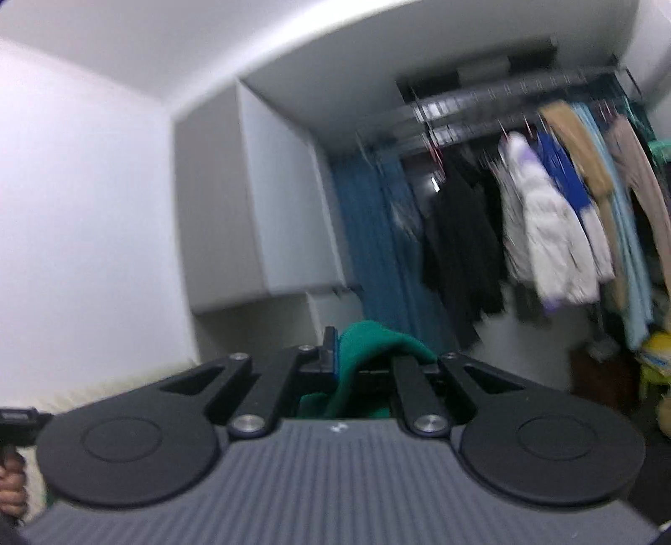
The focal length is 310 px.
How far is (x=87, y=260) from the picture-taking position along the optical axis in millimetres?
952

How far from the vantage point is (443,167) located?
4.258 feet

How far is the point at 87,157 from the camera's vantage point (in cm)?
100.9

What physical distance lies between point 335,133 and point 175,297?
1631 mm

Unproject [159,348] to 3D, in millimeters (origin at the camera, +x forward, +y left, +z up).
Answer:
(1172, 800, -374)

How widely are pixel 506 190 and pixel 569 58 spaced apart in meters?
1.220

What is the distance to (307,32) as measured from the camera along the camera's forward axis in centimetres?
127.8

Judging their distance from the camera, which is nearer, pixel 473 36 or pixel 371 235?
pixel 473 36

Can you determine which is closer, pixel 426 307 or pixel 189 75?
pixel 189 75

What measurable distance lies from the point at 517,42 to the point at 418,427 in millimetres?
2127

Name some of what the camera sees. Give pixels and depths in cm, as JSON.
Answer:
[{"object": "grey cupboard", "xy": [251, 209], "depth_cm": 128.9}, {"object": "blue curtain", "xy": [373, 234], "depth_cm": 238.4}]

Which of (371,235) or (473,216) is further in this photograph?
(371,235)

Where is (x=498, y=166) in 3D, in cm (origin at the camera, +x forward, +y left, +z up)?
(149.4, -85.9, 52.6)

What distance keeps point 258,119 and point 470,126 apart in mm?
1237

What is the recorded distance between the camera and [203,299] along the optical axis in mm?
1328

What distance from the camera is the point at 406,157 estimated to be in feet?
7.572

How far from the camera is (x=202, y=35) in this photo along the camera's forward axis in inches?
48.53

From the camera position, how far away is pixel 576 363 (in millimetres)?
1684
